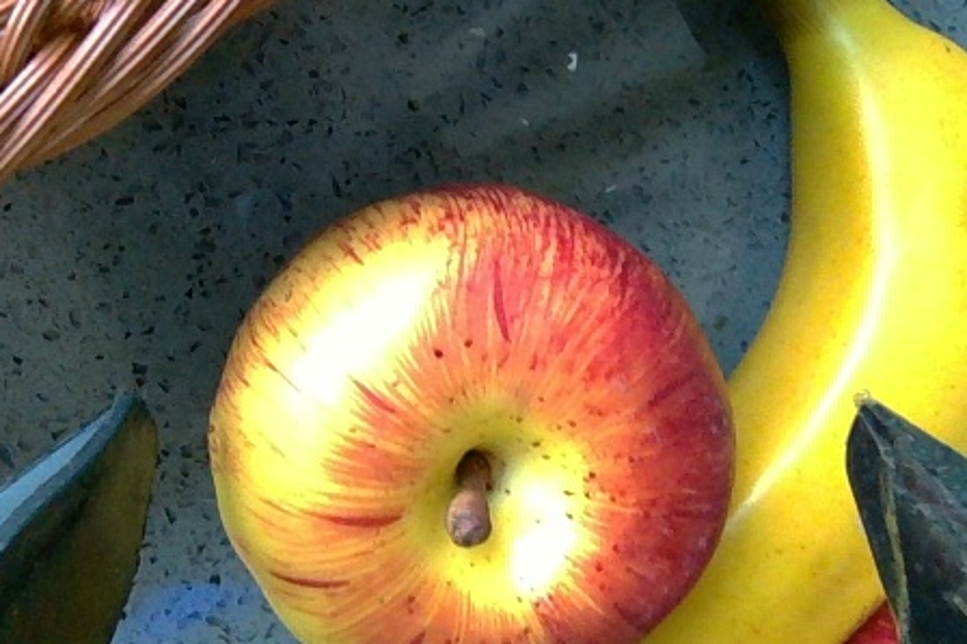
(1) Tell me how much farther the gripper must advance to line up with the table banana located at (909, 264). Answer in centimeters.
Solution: Approx. 4.7 cm.
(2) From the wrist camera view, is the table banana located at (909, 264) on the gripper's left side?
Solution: no
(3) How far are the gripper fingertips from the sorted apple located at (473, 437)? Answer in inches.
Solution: About 0.3 in straight-line.
